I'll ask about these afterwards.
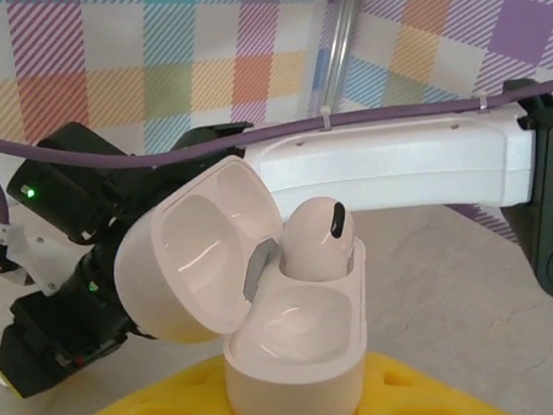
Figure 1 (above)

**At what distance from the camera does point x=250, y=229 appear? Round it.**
10 centimetres

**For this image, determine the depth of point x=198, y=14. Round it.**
75 centimetres

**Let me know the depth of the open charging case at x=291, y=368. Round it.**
6 centimetres

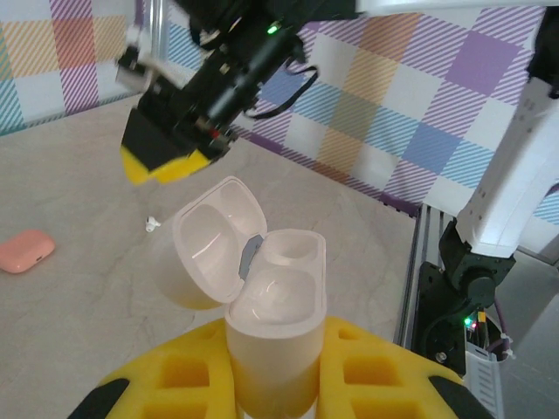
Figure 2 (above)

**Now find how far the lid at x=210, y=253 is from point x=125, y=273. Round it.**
40 centimetres

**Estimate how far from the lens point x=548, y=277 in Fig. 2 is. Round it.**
66 centimetres

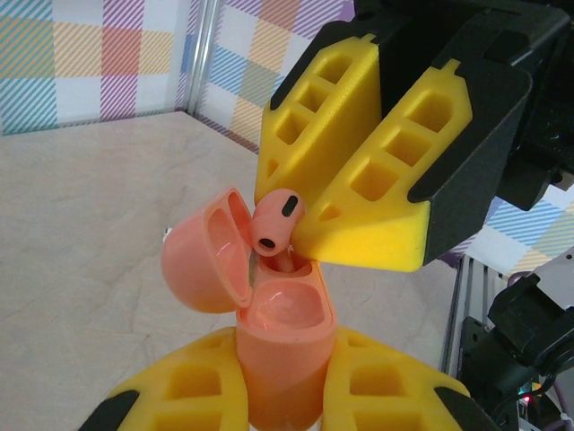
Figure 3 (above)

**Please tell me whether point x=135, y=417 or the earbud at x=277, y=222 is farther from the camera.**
the earbud at x=277, y=222

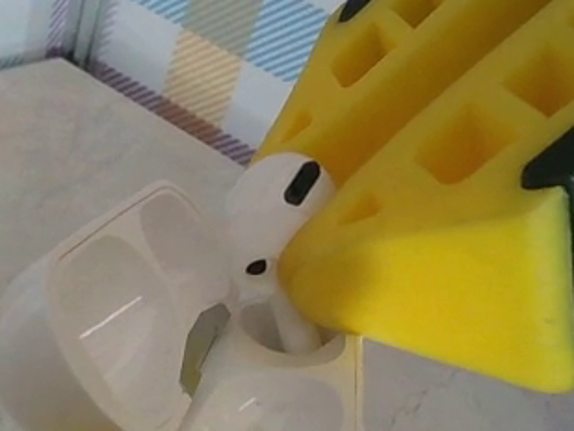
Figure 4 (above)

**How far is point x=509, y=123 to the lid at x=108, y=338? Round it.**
5 centimetres

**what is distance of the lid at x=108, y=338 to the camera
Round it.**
7 centimetres

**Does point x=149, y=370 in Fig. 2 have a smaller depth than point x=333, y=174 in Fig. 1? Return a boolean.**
true

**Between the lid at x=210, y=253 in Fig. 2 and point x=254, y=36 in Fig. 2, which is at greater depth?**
point x=254, y=36 in Fig. 2

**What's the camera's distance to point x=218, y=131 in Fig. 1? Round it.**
34 centimetres

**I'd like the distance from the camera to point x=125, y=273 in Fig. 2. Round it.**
43 centimetres

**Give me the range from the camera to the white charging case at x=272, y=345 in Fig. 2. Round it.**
6 centimetres

